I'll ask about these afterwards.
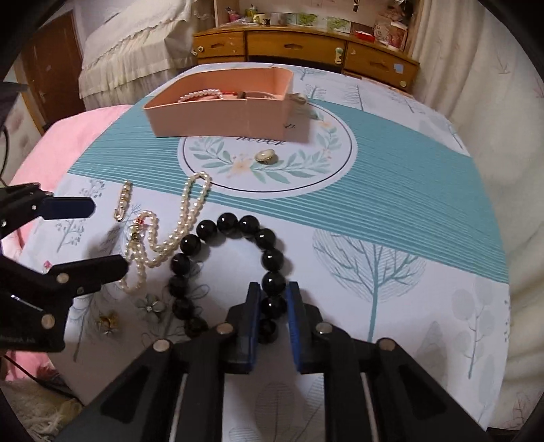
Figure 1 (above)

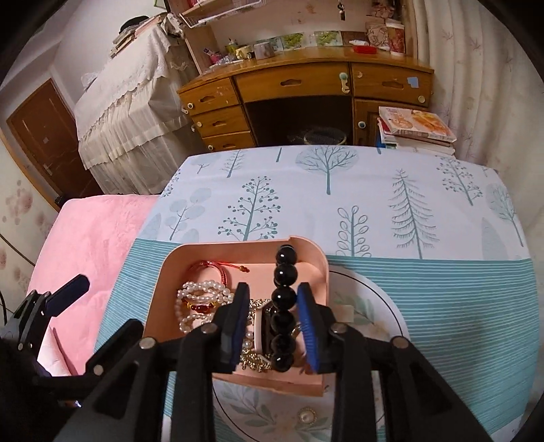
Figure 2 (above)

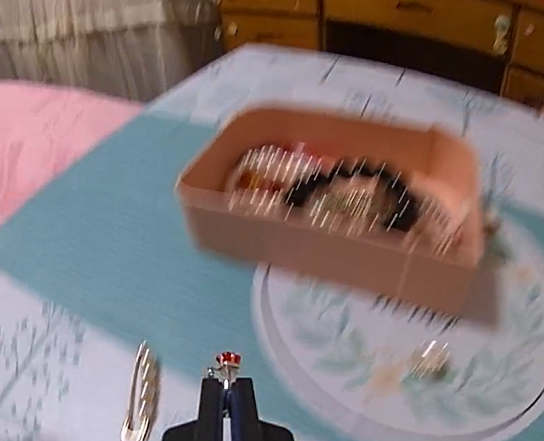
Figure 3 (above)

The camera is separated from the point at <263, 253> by 247 mm.
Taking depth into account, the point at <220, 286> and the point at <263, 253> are 33 mm apart.
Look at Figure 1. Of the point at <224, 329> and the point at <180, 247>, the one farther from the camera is the point at <180, 247>.
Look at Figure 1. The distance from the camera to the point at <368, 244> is 147 mm.
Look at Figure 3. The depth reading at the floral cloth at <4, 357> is 211 mm.
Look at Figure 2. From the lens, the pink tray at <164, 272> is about 208 mm away.
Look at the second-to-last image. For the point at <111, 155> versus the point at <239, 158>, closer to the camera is the point at <239, 158>.
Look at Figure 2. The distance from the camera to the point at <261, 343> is 157 mm.
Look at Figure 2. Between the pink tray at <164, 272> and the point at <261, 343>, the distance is 133 mm.
